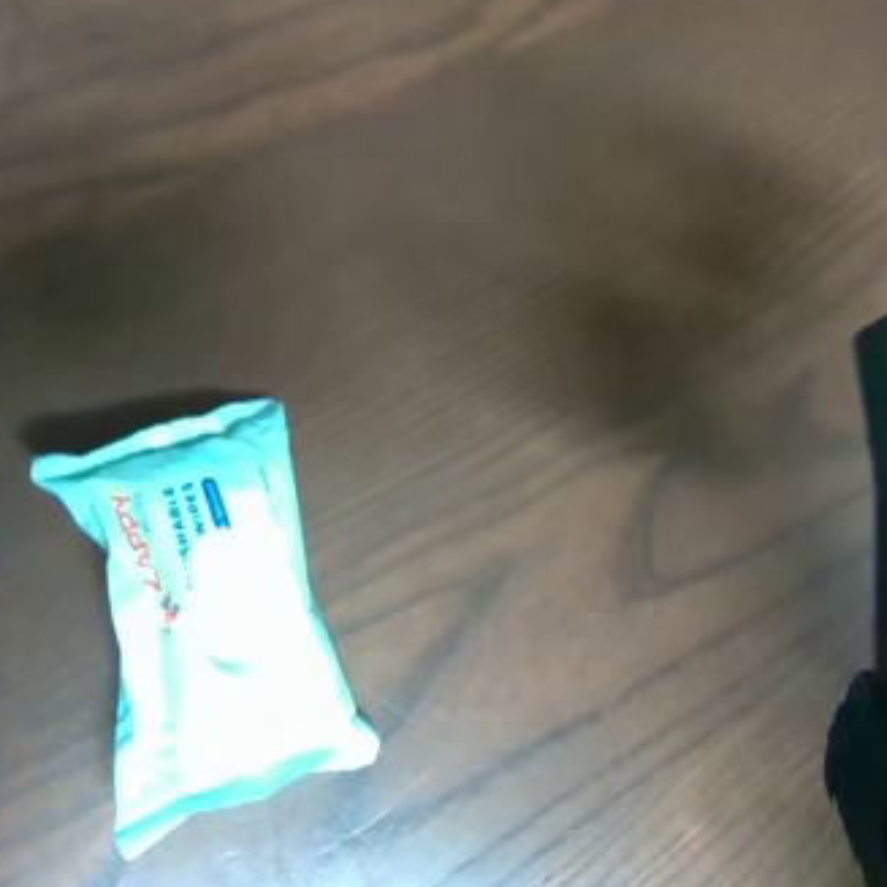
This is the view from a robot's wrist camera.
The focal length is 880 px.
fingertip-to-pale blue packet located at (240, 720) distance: 7.3 in
